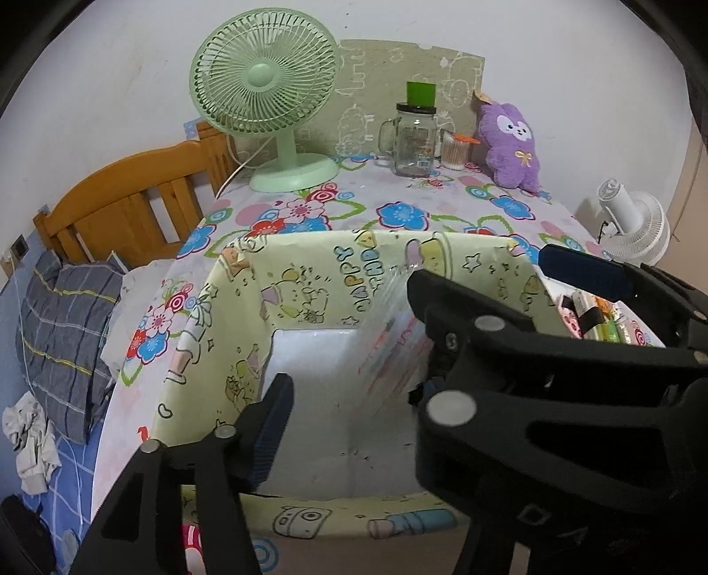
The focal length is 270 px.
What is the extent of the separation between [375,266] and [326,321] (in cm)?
6.0

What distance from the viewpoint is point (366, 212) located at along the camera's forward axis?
36.3 centimetres

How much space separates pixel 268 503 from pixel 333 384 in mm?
119

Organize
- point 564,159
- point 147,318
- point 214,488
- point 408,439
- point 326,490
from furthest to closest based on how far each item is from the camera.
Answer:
point 564,159
point 147,318
point 408,439
point 326,490
point 214,488

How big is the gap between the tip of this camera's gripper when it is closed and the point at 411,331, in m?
0.046

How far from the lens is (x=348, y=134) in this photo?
510 mm

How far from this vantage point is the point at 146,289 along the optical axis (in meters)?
0.389

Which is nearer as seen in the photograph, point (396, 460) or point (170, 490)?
point (170, 490)

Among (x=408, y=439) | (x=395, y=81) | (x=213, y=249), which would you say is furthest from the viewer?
(x=395, y=81)

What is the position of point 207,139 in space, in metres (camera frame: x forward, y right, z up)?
(0.432, -0.319, 0.363)

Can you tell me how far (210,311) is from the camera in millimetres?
128

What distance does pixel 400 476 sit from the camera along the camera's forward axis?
14.9cm

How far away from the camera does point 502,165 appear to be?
0.435 m

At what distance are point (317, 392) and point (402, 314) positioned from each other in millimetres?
85

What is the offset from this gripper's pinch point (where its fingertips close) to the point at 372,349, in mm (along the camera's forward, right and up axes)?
(28, 9, 11)

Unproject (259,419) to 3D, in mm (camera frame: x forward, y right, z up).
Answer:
(80, -32, -36)

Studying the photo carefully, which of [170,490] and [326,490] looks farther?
[326,490]

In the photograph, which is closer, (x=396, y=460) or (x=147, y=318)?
(x=396, y=460)

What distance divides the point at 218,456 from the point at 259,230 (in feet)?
1.090

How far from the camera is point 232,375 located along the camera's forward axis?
14.1 cm

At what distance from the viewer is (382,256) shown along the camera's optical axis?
16.5cm

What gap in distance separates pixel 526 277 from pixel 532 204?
40.1 centimetres

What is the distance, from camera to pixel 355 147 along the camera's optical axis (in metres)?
0.534

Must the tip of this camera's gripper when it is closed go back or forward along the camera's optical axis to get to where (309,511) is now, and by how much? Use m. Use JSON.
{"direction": "back", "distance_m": 0.059}

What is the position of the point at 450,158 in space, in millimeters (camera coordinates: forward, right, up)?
(488, 197, 318)

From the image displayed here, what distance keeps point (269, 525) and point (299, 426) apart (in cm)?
11.2

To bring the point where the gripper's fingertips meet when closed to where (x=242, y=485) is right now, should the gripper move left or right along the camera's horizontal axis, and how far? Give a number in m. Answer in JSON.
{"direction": "left", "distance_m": 0.031}
